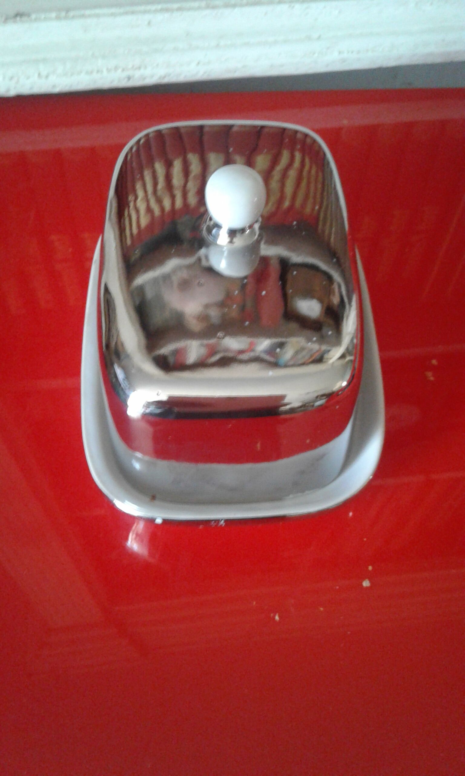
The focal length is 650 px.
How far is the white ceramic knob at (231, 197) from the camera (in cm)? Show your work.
Edges: (235, 163), (235, 229)
Real span ≈ 2.2 cm
Apparent span = 229 - 163 = 66 px
Depth = focal length · real span / apparent span = 650 · 2.2 / 66 = 21.7 cm
